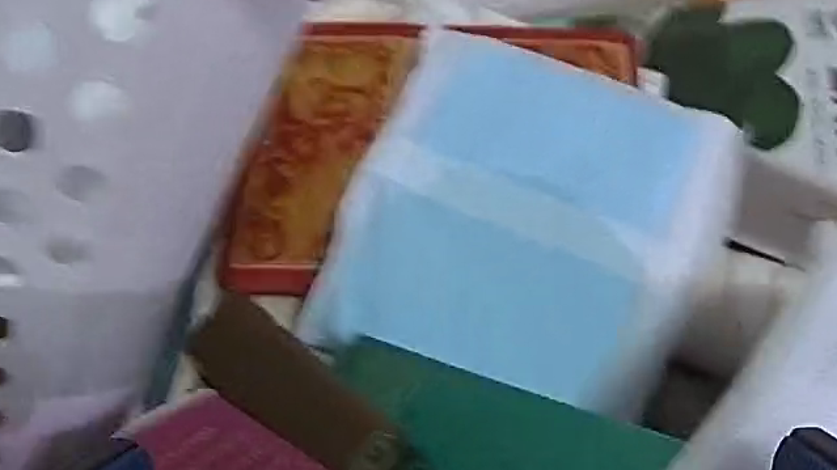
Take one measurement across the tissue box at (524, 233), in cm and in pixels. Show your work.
Physical span ≈ 10.1 cm
Endpoints: (355, 175), (691, 291)
Apparent span = √((691 − 355)² + (291 − 175)²) = 355 px
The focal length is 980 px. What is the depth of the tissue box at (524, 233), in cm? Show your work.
Depth = focal length × physical span ÷ apparent span = 980 × 10.1 ÷ 355 = 27.9 cm
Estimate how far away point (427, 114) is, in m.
0.29
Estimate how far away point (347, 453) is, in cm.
20.9
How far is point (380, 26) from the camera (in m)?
0.33
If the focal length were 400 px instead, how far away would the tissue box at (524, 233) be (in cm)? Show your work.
Depth = focal length × physical span ÷ apparent span = 400 × 10.1 ÷ 355 = 11.4 cm
